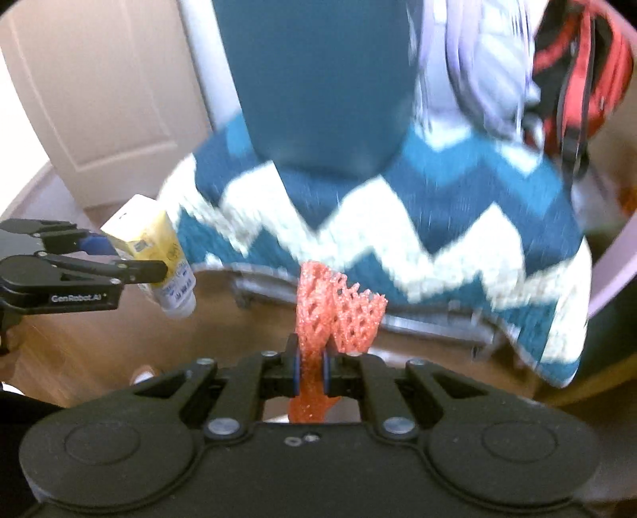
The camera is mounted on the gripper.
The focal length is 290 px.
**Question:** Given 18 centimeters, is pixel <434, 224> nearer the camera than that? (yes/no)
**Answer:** no

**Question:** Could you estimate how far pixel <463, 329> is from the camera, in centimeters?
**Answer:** It's 50 centimeters away.

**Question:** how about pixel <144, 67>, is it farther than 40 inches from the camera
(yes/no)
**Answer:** no

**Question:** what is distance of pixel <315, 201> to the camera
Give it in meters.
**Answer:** Pixel <315, 201> sits about 0.33 meters away.

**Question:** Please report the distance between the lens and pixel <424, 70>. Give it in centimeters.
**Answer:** Depth: 39 centimeters.

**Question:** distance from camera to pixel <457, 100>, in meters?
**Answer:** That's 0.40 meters.

